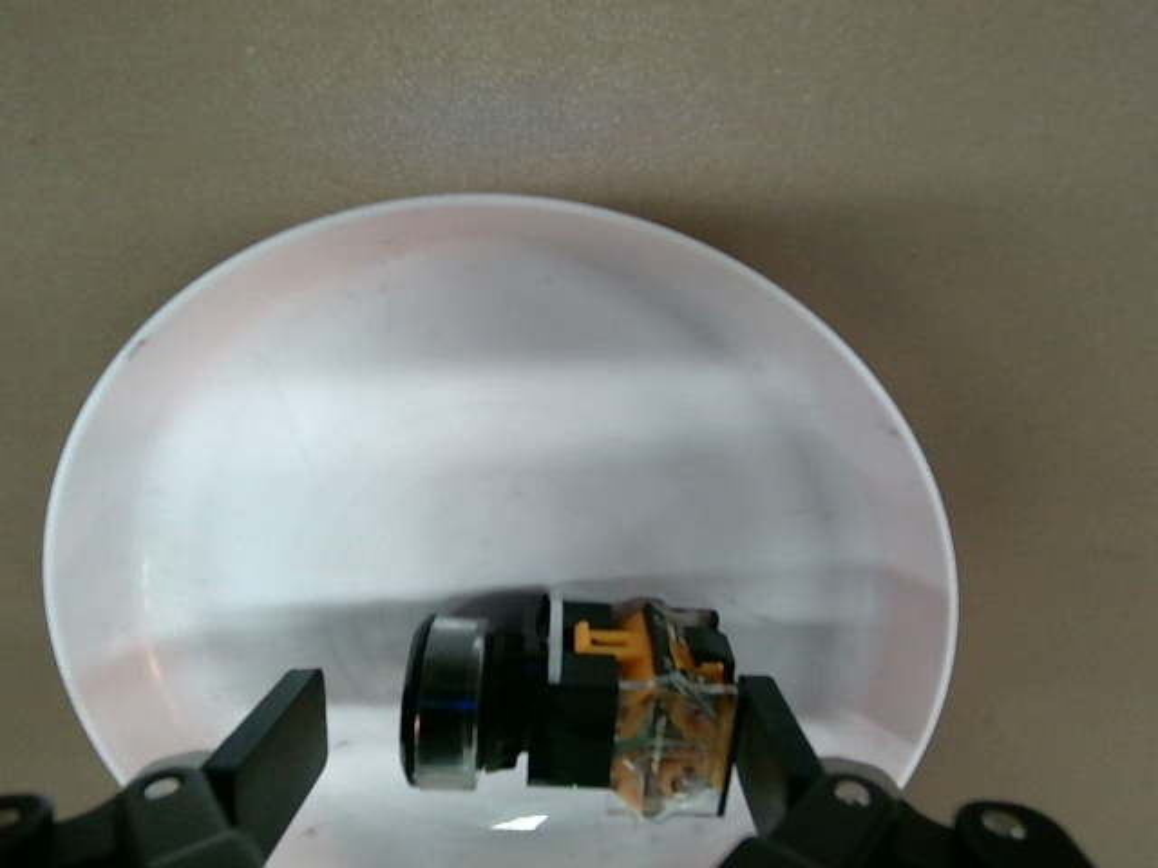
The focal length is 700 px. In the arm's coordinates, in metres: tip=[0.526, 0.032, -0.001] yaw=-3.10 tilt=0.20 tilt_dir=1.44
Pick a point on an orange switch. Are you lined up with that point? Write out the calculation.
Orange switch: at (579, 706)
Where the gripper would land: (537, 691)
Gap right in the picture ≈ 0.011 m
Gap up in the picture ≈ 0.016 m, after correcting for the viewing angle (in raw pixels, the point is below the landing spot)
Picture right, in the arm's axes = (cos(yaw), sin(yaw)) = (cos(-3.10), sin(-3.10)) = (-0.999, -0.042)
Picture up, in the arm's axes = (-sin(yaw), cos(yaw)) = (0.042, -0.999)
Move = gap right × picture right + gap up × picture up = 0.011 × (-0.999, -0.042) + 0.016 × (0.042, -0.999) = (-0.010, -0.016) m
Target = tip + move = (0.526, 0.032) + (-0.010, -0.016) = (0.516, 0.016) m
Length of the move = √((-0.010)² + (-0.016)²) = 0.019 m
Lined up (within 0.02 m)? 0.019 < 0.02, so yes
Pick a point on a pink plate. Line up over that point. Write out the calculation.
Pink plate: at (489, 396)
Where the gripper would land: (537, 691)
Gap right in the picture ≈ -0.008 m
Gap up in the picture ≈ 0.070 m
Picture right, in the arm's axes = (cos(yaw), sin(yaw)) = (cos(-3.10), sin(-3.10)) = (-0.999, -0.042)
Picture up, in the arm's axes = (-sin(yaw), cos(yaw)) = (0.042, -0.999)
Move = gap right × picture right + gap up × picture up = -0.008 × (-0.999, -0.042) + 0.070 × (0.042, -0.999) = (0.011, -0.070) m
Target = tip + move = (0.526, 0.032) + (0.011, -0.070) = (0.537, -0.038) m
Length of the move = √(0.011² + (-0.070)²) = 0.071 m
Lined up before moving (within 0.02 m)? 0.071 ≥ 0.02, so no
